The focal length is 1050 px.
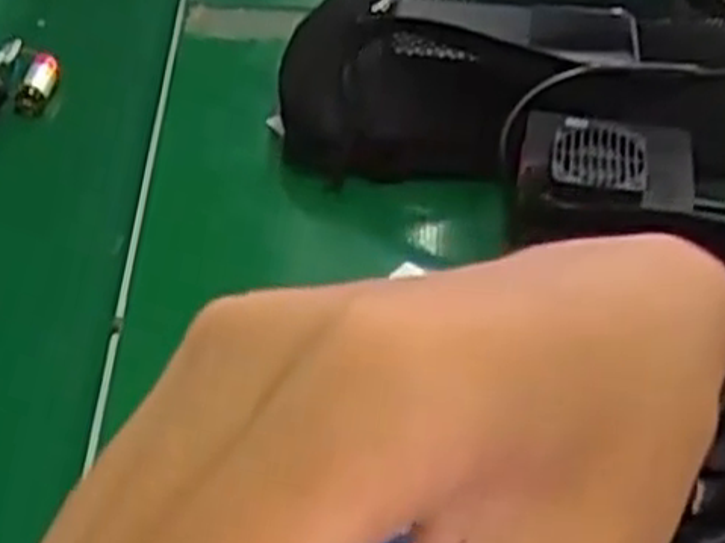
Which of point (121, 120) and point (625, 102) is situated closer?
point (625, 102)

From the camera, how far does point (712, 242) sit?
0.211 m

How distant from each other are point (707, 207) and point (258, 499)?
1.405 feet

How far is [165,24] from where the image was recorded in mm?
632

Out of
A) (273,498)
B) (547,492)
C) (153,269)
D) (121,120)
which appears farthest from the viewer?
(121,120)

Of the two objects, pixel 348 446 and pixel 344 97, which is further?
pixel 344 97

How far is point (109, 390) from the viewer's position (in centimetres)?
47.9

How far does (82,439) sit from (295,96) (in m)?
0.198

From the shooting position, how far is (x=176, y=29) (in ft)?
2.059

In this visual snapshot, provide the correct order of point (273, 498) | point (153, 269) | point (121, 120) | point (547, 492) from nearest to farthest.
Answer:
1. point (273, 498)
2. point (547, 492)
3. point (153, 269)
4. point (121, 120)

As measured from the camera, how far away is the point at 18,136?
570 mm

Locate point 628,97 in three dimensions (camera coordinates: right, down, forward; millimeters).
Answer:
(125, -81, 502)

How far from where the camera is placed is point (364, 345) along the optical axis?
0.424 ft

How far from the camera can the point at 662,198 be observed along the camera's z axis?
48.1 cm

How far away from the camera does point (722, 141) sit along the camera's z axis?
532 millimetres

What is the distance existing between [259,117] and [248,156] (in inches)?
1.30

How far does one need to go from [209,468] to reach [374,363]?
2.4cm

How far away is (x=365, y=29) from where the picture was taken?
515 mm

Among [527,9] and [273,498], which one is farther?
[527,9]

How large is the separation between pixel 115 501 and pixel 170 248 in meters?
0.353

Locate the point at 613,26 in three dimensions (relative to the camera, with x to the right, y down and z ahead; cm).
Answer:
(13.7, -13.4, 59.0)

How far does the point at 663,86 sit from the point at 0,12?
1.284ft

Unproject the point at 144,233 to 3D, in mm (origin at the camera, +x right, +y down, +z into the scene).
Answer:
(-101, -17, 486)
